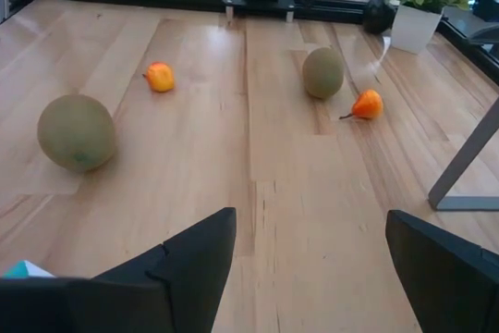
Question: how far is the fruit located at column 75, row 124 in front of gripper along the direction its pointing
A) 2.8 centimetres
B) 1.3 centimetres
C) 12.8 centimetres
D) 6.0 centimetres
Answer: C) 12.8 centimetres

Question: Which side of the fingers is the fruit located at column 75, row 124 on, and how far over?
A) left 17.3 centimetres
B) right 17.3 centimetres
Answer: A) left 17.3 centimetres

